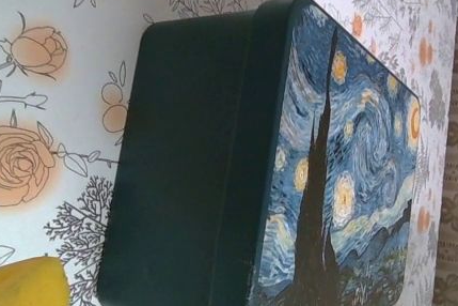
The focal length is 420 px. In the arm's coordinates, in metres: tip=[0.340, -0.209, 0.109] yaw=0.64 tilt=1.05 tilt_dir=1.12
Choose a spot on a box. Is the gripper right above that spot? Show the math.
Box: at (237, 184)
Going straight down, the gripper lands at: (46, 216)
Offset right in the image: about 0.025 m
Offset up in the image: about 0.014 m
Image right, in the arm's axes = (cos(yaw), sin(yaw)) = (cos(0.64), sin(0.64)) = (0.802, 0.597)
Image up, in the arm's axes = (-sin(yaw), cos(yaw)) = (-0.597, 0.802)
Move = offset right * image right + offset up * image up = 0.025 * (0.802, 0.597) + 0.014 * (-0.597, 0.802) = (0.012, 0.026) m
Goal = tip + move = (0.340, -0.209) + (0.012, 0.026) = (0.352, -0.183) m
Distance to move = sqrt(0.012^2 + 0.026^2) = 0.029 m
Lined up (within 0.02 m)? 0.029 >= 0.02, so no
